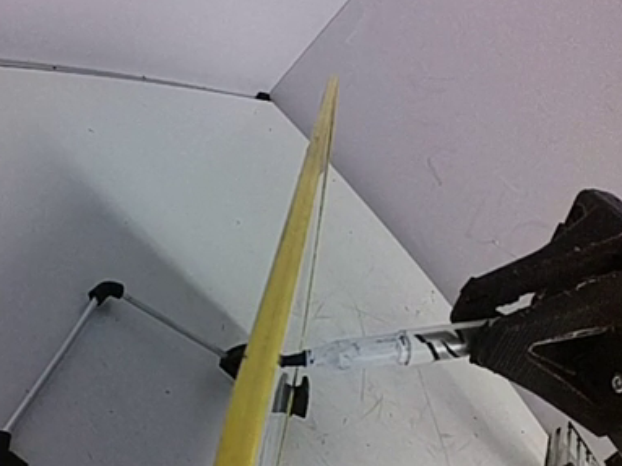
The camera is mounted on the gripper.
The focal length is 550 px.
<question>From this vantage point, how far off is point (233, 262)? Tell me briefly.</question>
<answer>Approximately 50.1 cm.</answer>
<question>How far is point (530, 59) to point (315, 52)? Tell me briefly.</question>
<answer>Best guess: 37.0 cm.</answer>
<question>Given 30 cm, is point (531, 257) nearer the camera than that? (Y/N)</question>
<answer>Y.</answer>
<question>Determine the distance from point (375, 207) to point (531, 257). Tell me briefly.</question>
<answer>That's roughly 74.6 cm.</answer>
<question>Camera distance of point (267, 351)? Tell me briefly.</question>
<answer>It's about 9.7 cm away.</answer>
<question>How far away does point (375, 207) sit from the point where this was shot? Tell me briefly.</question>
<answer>Roughly 91.6 cm.</answer>
